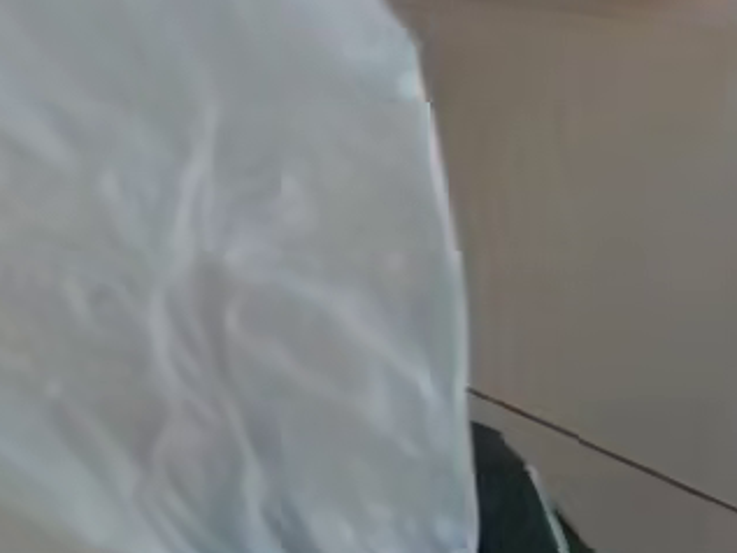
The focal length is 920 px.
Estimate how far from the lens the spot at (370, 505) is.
Looks like 65 millimeters.
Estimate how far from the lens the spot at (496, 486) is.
Looks like 75 millimeters.
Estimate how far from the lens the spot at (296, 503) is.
Looks like 64 millimeters.
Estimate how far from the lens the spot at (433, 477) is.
Looks like 68 millimeters.
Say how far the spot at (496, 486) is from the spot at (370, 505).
Roughly 14 millimeters in a straight line.
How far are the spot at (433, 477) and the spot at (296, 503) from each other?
Straight line: 11 millimeters.
